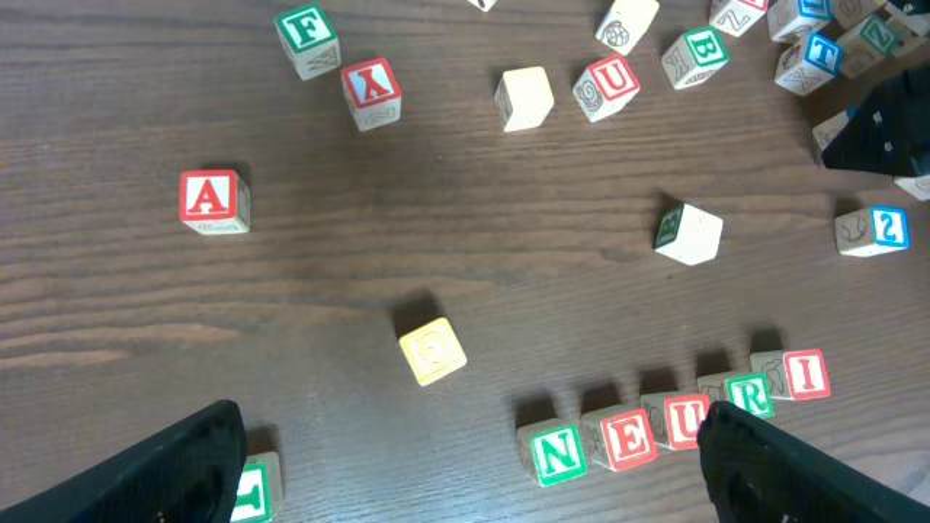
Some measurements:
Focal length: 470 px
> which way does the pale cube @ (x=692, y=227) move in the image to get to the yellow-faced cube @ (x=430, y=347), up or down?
down
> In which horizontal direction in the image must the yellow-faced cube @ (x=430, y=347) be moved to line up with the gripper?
right
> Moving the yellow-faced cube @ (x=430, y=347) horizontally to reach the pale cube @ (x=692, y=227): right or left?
right
